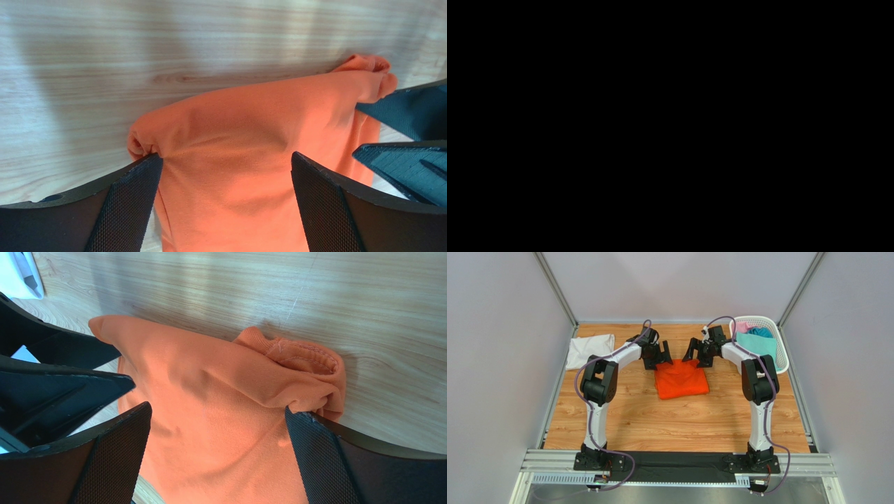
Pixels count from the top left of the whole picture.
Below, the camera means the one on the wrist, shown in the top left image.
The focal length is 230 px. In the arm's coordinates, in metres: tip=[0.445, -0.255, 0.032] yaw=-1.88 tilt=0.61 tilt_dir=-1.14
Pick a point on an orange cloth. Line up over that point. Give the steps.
Orange cloth: pixel (246, 147)
Going straight down, the gripper lands at: (225, 156)
Offset right in the picture: about 0.013 m
Offset up in the picture: about 0.004 m
Picture right, in the arm's axes = (cos(yaw), sin(yaw)) = (cos(-1.88), sin(-1.88)) = (-0.304, -0.953)
Picture up, in the arm's axes = (-sin(yaw), cos(yaw)) = (0.953, -0.304)
Move = offset right * picture right + offset up * picture up = 0.013 * (-0.304, -0.953) + 0.004 * (0.953, -0.304) = (0.000, -0.014) m
New position = tip + move = (0.445, -0.255) + (0.000, -0.014) = (0.445, -0.269) m
Distance to move = sqrt(0.000^2 + (-0.014)^2) = 0.014 m
Already lined up (within 0.02 m)? 0.014 < 0.02, so yes
